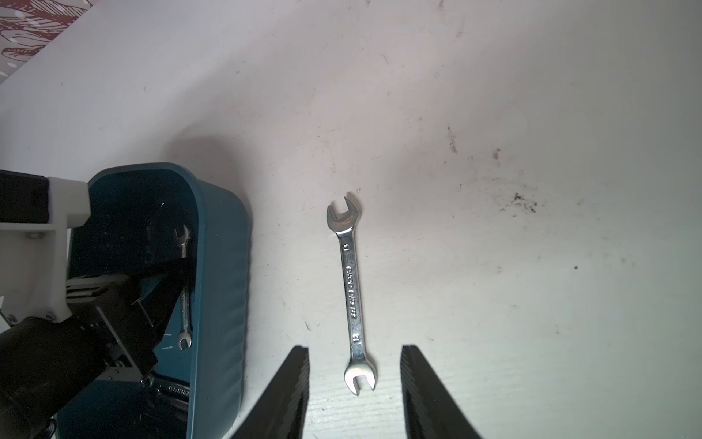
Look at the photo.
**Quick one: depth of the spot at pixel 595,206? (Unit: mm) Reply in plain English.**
The spot at pixel 595,206 has a depth from the camera of 165 mm.

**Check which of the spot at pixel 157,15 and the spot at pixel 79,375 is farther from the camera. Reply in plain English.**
Comparing the spot at pixel 79,375 and the spot at pixel 157,15, the more distant object is the spot at pixel 157,15.

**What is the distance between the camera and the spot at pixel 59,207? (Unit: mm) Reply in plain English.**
The estimated depth of the spot at pixel 59,207 from the camera is 155 mm.

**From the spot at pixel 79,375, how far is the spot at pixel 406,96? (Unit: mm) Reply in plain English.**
A string stretched from the spot at pixel 79,375 to the spot at pixel 406,96 would measure 293 mm.

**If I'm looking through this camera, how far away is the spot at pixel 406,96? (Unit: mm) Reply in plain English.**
The spot at pixel 406,96 has a depth from the camera of 210 mm.

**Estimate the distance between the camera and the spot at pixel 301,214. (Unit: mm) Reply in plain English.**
The depth of the spot at pixel 301,214 is 231 mm.

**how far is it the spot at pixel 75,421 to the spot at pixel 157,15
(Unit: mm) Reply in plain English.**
A straight line from the spot at pixel 75,421 to the spot at pixel 157,15 would be 427 mm long.

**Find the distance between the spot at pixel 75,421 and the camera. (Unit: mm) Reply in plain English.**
In camera coordinates, the spot at pixel 75,421 has a depth of 222 mm.

